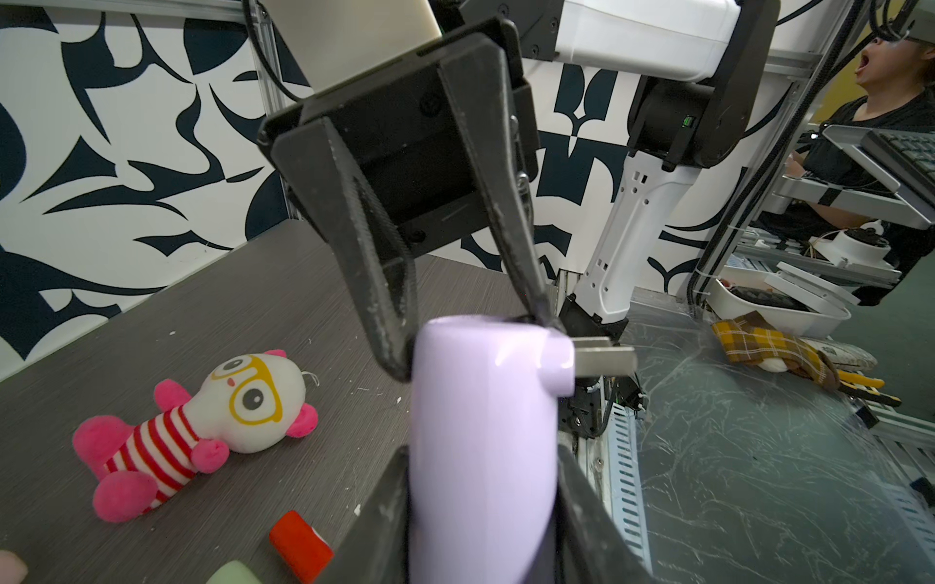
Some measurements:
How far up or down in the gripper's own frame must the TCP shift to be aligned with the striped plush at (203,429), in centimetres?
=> Move the gripper 20.2 cm down.
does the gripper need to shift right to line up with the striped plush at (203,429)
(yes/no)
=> no
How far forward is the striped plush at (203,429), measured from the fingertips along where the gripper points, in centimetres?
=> I'd say 18.1 cm.
